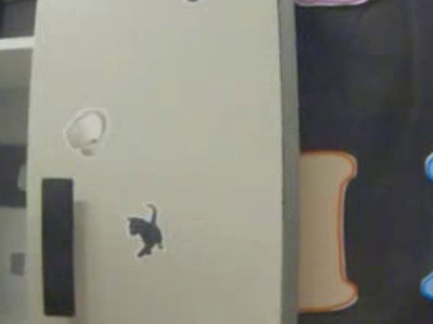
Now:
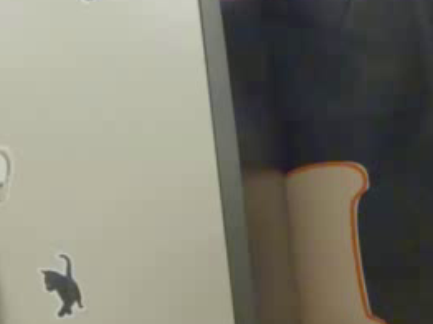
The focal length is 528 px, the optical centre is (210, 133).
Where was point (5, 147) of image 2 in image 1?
[107, 115]
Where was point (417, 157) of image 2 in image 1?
[396, 156]
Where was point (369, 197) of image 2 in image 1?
[354, 183]
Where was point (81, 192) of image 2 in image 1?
[172, 155]
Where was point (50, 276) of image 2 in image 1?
[135, 222]
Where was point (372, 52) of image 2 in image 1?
[370, 66]
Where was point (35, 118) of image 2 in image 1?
[137, 94]
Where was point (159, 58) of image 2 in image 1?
[244, 62]
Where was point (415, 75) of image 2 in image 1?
[402, 89]
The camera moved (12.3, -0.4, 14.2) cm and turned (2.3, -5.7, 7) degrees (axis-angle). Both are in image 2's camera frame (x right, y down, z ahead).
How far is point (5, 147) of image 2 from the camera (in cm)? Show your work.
Same point in image 1: (107, 115)
Lens distortion: too large to triangulate
Depth by eye ~ 43.7 cm
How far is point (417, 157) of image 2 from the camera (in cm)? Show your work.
Same point in image 1: (396, 156)
Lens distortion: too large to triangulate
Depth by eye ~ 72.5 cm
